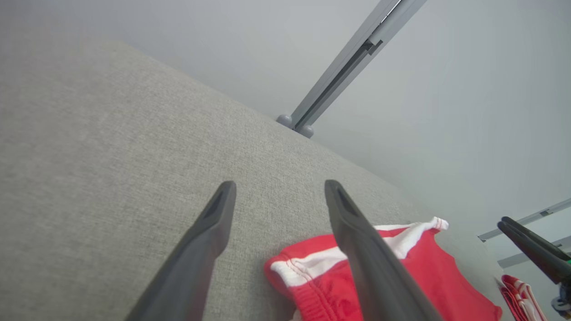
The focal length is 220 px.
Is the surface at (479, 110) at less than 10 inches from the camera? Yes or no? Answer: no
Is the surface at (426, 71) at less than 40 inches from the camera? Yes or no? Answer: yes
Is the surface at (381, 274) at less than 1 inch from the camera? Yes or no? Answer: no
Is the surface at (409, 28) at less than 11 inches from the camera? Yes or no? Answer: no
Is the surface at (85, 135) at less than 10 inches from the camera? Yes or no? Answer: yes
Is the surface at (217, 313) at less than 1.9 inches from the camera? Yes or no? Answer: no
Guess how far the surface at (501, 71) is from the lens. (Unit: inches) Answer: 20
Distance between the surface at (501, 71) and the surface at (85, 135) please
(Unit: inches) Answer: 30
